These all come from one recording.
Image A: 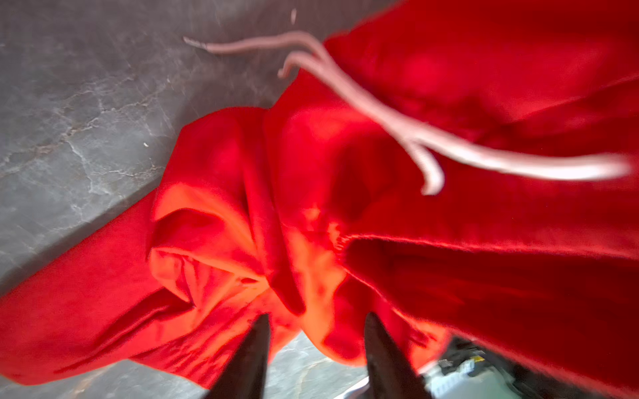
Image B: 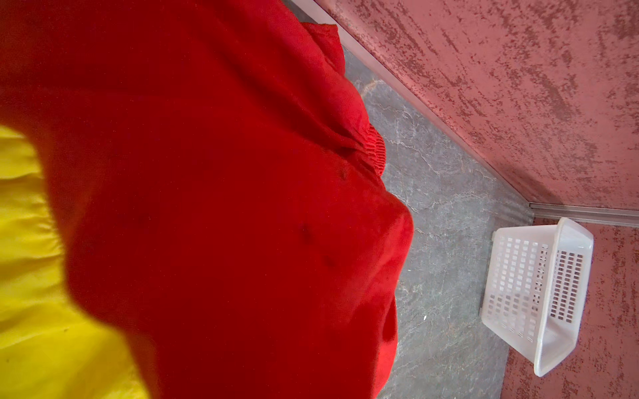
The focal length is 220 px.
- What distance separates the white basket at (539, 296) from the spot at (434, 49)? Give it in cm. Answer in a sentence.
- Measured point to point, the white basket at (539, 296) and the spot at (434, 49) are 42.3 centimetres apart.
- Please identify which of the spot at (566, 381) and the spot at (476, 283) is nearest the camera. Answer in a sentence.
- The nearer to the camera, of the spot at (566, 381) and the spot at (476, 283), is the spot at (476, 283).
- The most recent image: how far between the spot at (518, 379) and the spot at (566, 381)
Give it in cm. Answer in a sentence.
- The straight-line distance between the spot at (518, 379) and the spot at (566, 381) is 10.1 centimetres.
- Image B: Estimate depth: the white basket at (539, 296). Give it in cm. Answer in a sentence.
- The estimated depth of the white basket at (539, 296) from the camera is 38.4 centimetres.
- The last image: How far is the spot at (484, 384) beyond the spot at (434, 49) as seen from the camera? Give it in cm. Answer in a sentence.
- The camera's distance to the spot at (484, 384) is greater than its distance to the spot at (434, 49) by 27.8 centimetres.
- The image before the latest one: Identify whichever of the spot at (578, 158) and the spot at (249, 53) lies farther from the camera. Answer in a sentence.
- Of the spot at (578, 158) and the spot at (249, 53), the more remote from the camera is the spot at (249, 53).
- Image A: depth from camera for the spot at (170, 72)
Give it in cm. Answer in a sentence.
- The picture puts the spot at (170, 72) at a depth of 18.8 centimetres.
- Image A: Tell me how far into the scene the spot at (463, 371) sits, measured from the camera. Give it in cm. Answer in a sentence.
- The picture puts the spot at (463, 371) at a depth of 39.6 centimetres.
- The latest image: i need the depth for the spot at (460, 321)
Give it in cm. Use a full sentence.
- The distance from the camera to the spot at (460, 321) comes out to 44.4 centimetres.
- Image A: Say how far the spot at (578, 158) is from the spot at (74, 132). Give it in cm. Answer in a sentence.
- Taking depth into account, the spot at (578, 158) and the spot at (74, 132) are 29.2 centimetres apart.
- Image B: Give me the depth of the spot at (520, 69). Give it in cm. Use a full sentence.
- The distance from the camera to the spot at (520, 69) comes out to 24.7 centimetres.
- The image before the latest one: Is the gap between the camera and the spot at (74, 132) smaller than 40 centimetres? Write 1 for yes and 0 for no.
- 1
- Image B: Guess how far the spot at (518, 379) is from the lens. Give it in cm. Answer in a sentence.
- Measured from the camera, the spot at (518, 379) is 62.3 centimetres away.
